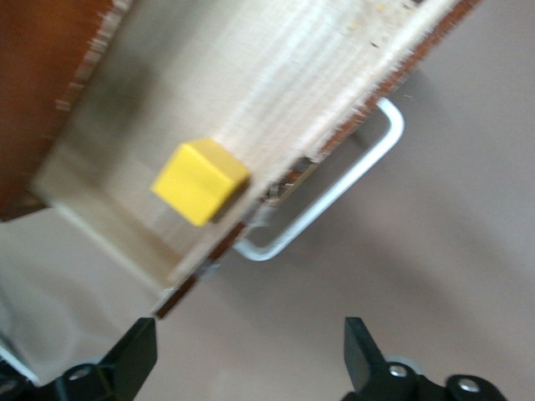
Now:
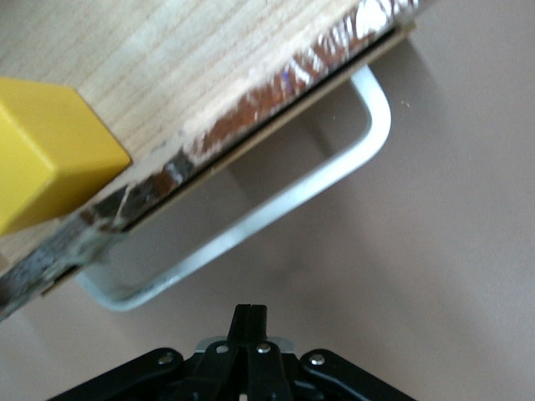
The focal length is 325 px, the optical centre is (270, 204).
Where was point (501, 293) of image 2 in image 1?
[509, 217]
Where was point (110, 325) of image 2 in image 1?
[218, 302]
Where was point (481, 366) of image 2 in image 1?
[505, 275]
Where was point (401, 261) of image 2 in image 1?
[429, 208]
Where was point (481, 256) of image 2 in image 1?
[487, 192]
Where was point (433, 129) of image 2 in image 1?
[432, 109]
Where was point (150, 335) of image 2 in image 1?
[250, 303]
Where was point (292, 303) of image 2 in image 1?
[354, 256]
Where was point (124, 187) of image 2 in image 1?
[276, 182]
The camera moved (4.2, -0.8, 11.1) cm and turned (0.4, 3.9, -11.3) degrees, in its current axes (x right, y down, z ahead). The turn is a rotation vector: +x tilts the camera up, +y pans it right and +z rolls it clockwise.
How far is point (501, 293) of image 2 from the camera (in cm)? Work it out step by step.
In image 1: (509, 217)
Lens distortion: small
Corrected for the turn = (509, 217) rotated by (-0.4, -3.9, 11.3) degrees = (470, 261)
Parallax in y = 261 - 293 = -32 px
Pixels from centre = 261 - 204 = 57 px
Depth = (focal length × move down - pixels from centre × move ahead) / parallax = (325 × (-0.8) - 57 × 11.1) / (-32) = (-260 - 632.7) / (-32) = -892.7 / (-32) = 27.9 cm
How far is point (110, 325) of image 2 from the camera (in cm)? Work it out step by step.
In image 1: (218, 302)
Lens distortion: small
Corrected for the turn = (218, 302) rotated by (-0.4, -3.9, 11.3) degrees = (176, 291)
Parallax in x = 176 - 110 = 66 px
Pixels from centre = 176 - 270 = -94 px
Depth = (focal length × move right - pixels from centre × move ahead) / parallax = (325 × 4.2 - (-94) × 11.1) / 66 = (1365 - (-1043.4)) / 66 = 2408.4 / 66 = 36.5 cm
